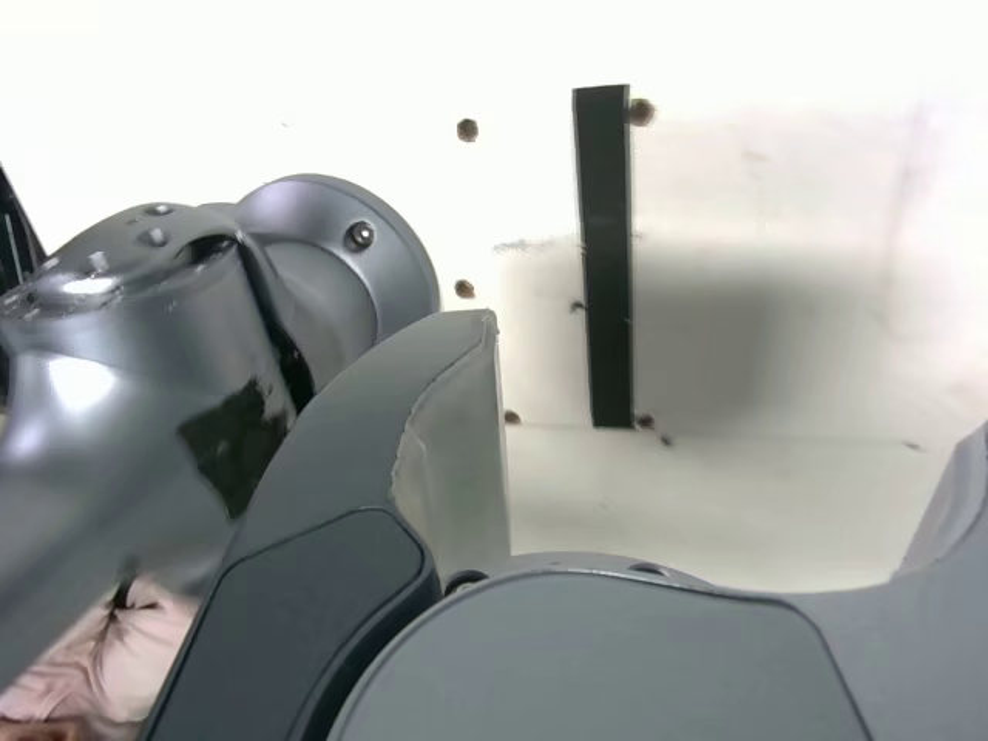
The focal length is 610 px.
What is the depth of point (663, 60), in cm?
20.2
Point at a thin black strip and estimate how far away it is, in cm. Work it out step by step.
Position in the image: (604, 255)
Edges: (601, 87), (606, 428)
Size in the image = √((606 - 601)² + (428 - 87)²) = 341 px
Actual size ≈ 14.8 cm
Distance = focal length · actual size / size in the image = 610 · 14.8 / 341 = 26.5 cm
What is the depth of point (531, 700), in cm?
5.1
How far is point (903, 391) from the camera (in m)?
0.243
